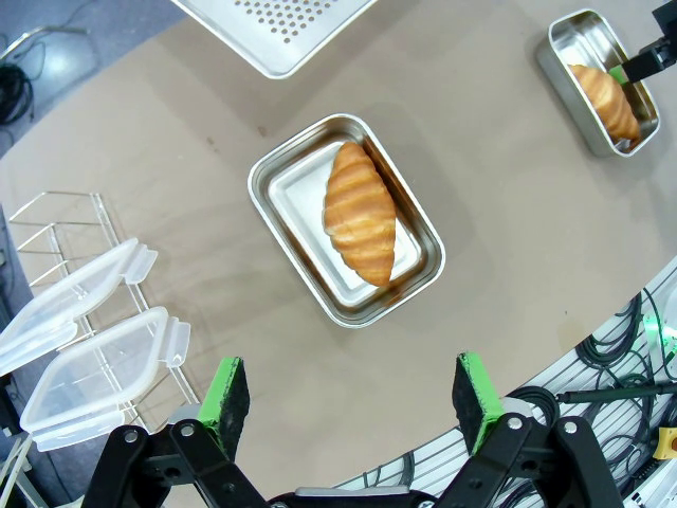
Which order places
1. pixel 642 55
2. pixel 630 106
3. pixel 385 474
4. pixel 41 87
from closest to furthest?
pixel 642 55
pixel 630 106
pixel 385 474
pixel 41 87

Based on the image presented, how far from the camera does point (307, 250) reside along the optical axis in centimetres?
39.9

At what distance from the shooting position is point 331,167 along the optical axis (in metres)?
0.40

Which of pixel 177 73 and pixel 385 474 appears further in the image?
pixel 385 474

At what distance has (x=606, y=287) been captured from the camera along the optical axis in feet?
1.38

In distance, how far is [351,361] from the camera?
0.41 meters

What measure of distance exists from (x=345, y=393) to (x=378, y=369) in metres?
0.05

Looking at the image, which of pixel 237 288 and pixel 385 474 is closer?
pixel 237 288

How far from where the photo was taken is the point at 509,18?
0.40 meters

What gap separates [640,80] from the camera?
318 millimetres

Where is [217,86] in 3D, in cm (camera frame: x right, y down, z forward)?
(-13.6, -18.9, 38.9)

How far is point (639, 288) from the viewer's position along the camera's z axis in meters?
0.42

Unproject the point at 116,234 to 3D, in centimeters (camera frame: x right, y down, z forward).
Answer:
(-25.7, -2.3, 39.4)

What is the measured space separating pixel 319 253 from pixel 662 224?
499 millimetres

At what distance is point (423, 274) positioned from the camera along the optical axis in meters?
0.38

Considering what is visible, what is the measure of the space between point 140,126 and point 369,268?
1.007ft

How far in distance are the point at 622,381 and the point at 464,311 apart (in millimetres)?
476

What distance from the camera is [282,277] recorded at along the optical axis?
1.323ft

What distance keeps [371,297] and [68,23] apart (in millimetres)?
1827

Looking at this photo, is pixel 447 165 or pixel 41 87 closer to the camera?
pixel 447 165

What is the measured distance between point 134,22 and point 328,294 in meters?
1.49

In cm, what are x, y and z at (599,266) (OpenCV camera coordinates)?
(33.7, 1.5, 41.7)

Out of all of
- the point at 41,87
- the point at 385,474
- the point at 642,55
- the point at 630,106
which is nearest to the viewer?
the point at 642,55
